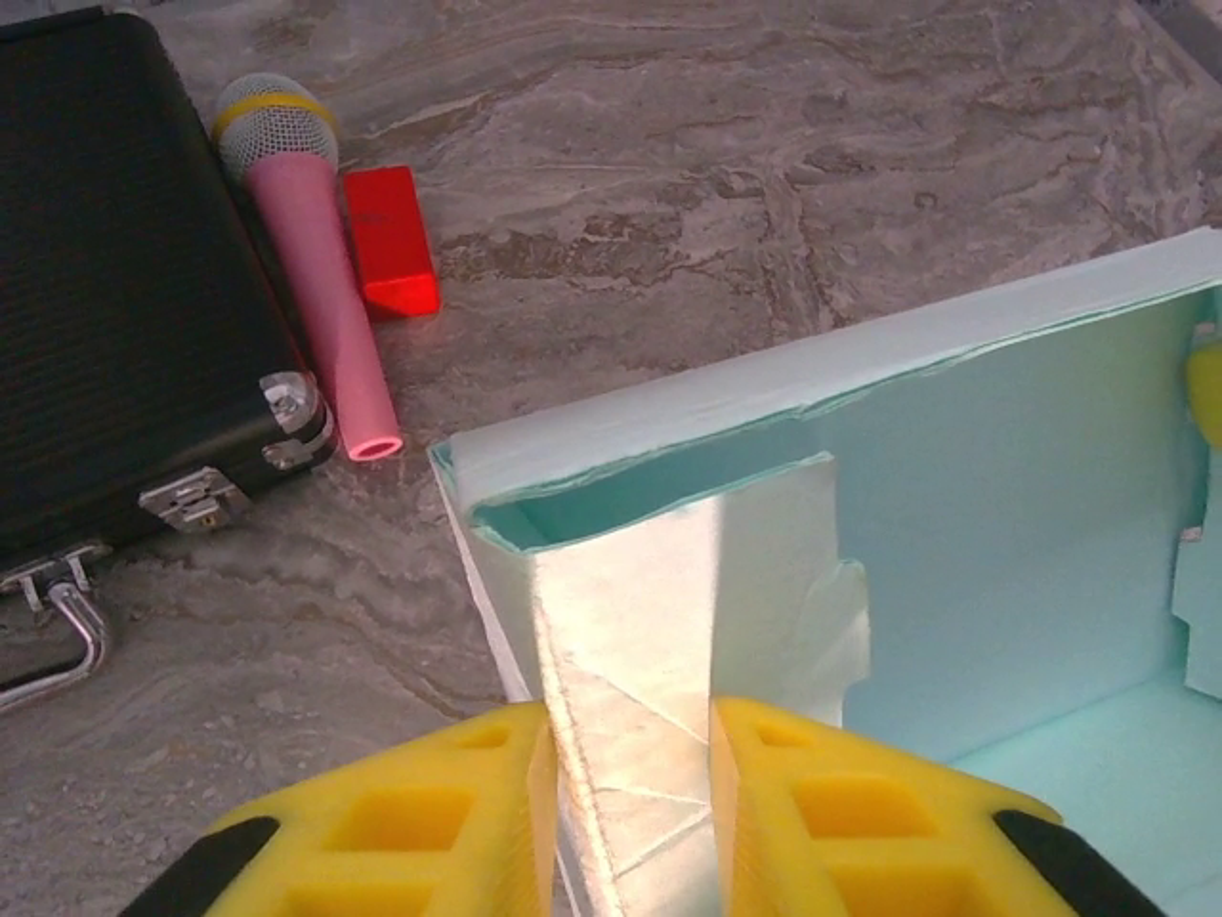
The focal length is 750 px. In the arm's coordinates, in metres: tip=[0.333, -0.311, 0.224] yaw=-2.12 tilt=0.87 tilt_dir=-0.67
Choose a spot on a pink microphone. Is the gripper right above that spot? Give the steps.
Pink microphone: at (273, 134)
Spot straight below the gripper: (630, 741)
Gap right in the picture ≈ -0.130 m
Gap up in the picture ≈ 0.245 m
Picture right, in the arm's axes = (cos(yaw), sin(yaw)) = (cos(-2.12), sin(-2.12)) = (-0.522, -0.853)
Picture up, in the arm's axes = (-sin(yaw), cos(yaw)) = (0.853, -0.522)
Move = gap right * picture right + gap up * picture up = -0.130 * (-0.522, -0.853) + 0.245 * (0.853, -0.522) = (0.277, -0.017) m
Target = tip + move = (0.333, -0.311) + (0.277, -0.017) = (0.610, -0.328) m
Length of the move = sqrt(0.277^2 + (-0.017)^2) = 0.278 m
Lined up (within 0.02 m)? 0.278 >= 0.02, so no
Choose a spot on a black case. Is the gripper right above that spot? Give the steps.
Black case: at (159, 392)
Spot straight below the gripper: (630, 741)
Gap right in the picture ≈ -0.138 m
Gap up in the picture ≈ 0.114 m
Picture right, in the arm's axes = (cos(yaw), sin(yaw)) = (cos(-2.12), sin(-2.12)) = (-0.522, -0.853)
Picture up, in the arm's axes = (-sin(yaw), cos(yaw)) = (0.853, -0.522)
Move = gap right * picture right + gap up * picture up = -0.138 * (-0.522, -0.853) + 0.114 * (0.853, -0.522) = (0.169, 0.058) m
Target = tip + move = (0.333, -0.311) + (0.169, 0.058) = (0.502, -0.253) m
Length of the move = sqrt(0.169^2 + 0.058^2) = 0.179 m
Lined up (within 0.02 m)? 0.179 >= 0.02, so no
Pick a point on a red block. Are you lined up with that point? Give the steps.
Red block: at (384, 211)
Spot straight below the gripper: (630, 741)
Gap right in the picture ≈ -0.084 m
Gap up in the picture ≈ 0.223 m
Picture right, in the arm's axes = (cos(yaw), sin(yaw)) = (cos(-2.12), sin(-2.12)) = (-0.522, -0.853)
Picture up, in the arm's axes = (-sin(yaw), cos(yaw)) = (0.853, -0.522)
Move = gap right * picture right + gap up * picture up = -0.084 * (-0.522, -0.853) + 0.223 * (0.853, -0.522) = (0.234, -0.045) m
Target = tip + move = (0.333, -0.311) + (0.234, -0.045) = (0.567, -0.356) m
Length of the move = sqrt(0.234^2 + (-0.045)^2) = 0.238 m
Lined up (within 0.02 m)? 0.238 >= 0.02, so no
